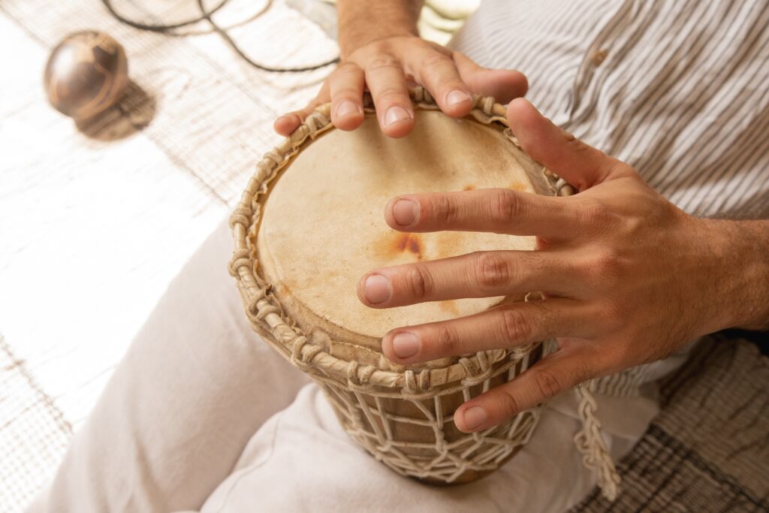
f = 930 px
Q1. What's the camera depth reading for the drum head?
A1. 502 mm

Q2. What's the camera depth reading for the djembe drum?
A2. 498 mm

Q3. What's the camera depth reading for the vertical rope cord at column 595, row 443?
A3. 594 mm

Q4. What's the camera depth reading for point column 695, row 383?
A4. 773 mm

Q5. What's the camera depth reading for point column 318, row 210?
A5. 513 mm

